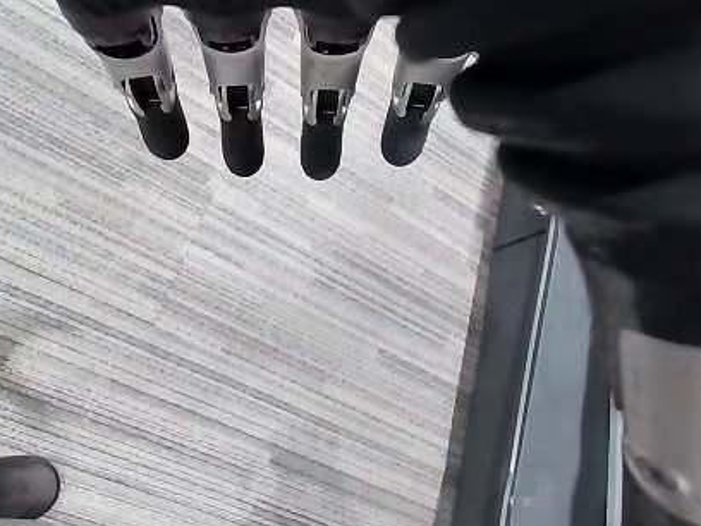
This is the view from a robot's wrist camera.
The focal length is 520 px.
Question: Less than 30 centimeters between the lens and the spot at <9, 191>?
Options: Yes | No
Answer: No

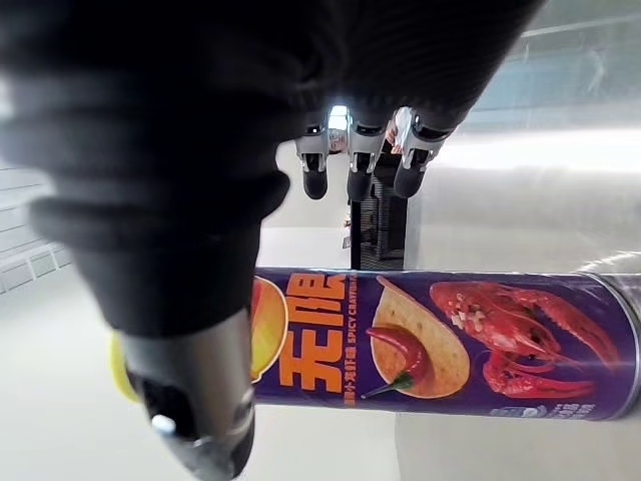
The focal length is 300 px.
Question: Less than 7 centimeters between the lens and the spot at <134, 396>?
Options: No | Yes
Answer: No

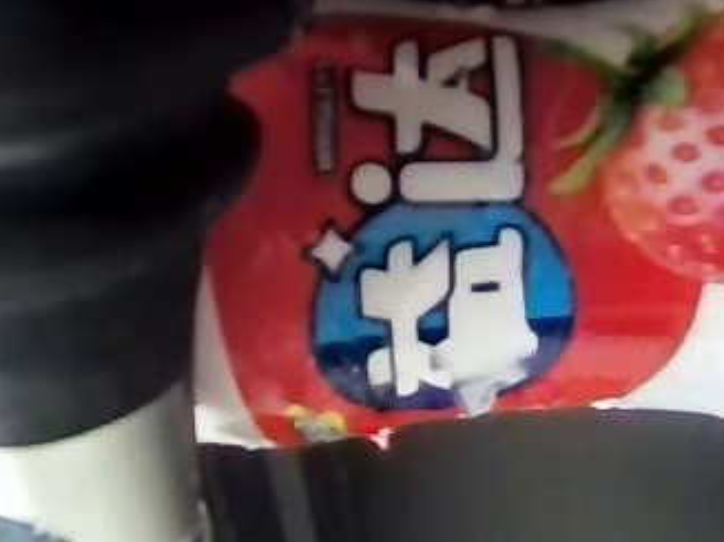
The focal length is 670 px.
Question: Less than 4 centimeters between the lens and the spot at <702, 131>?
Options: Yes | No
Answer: No

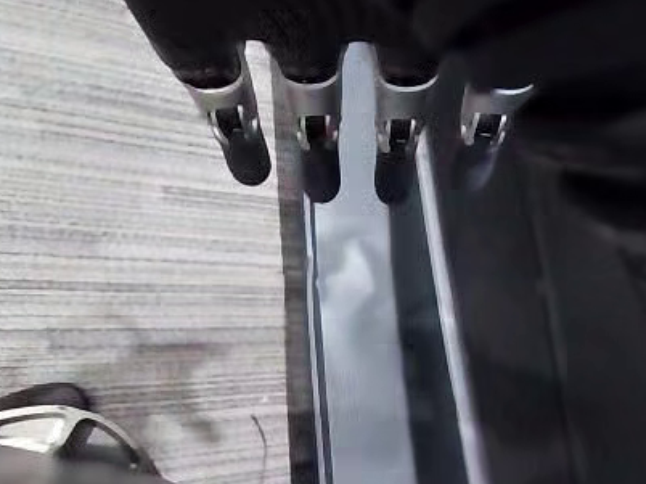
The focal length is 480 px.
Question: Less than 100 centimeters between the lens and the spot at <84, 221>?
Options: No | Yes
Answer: Yes

